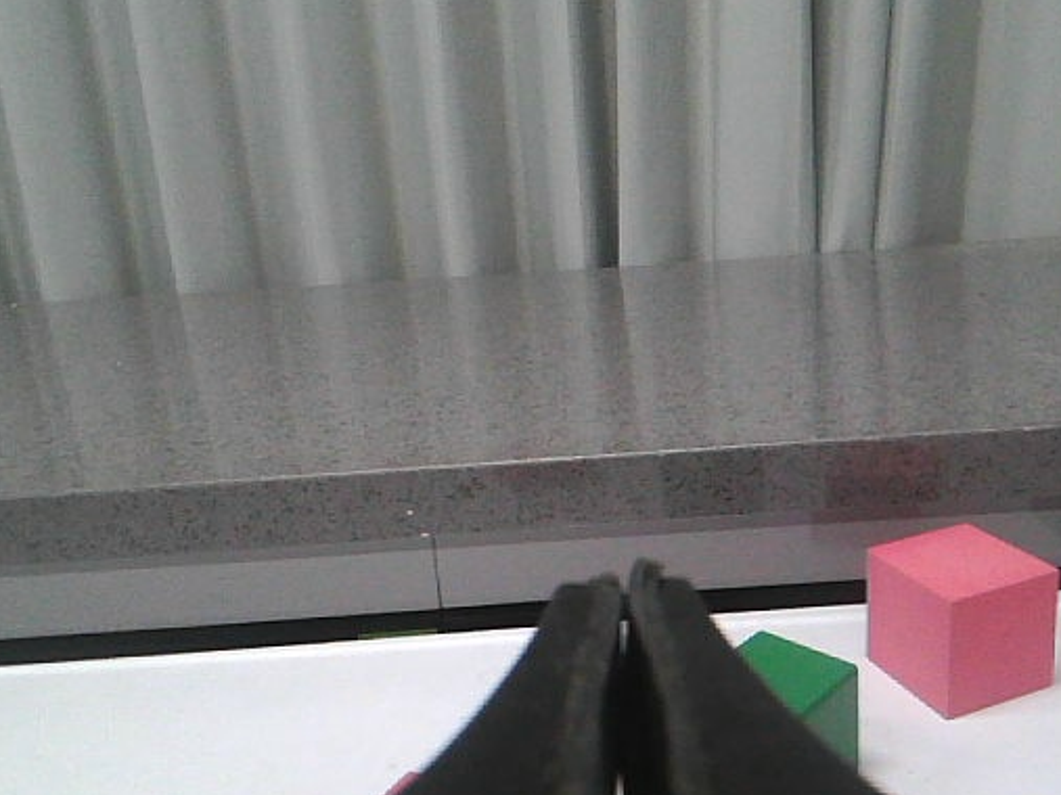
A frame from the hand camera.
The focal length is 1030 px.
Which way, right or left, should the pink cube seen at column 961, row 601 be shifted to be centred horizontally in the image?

Left.

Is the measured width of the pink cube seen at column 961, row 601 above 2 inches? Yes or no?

Yes.

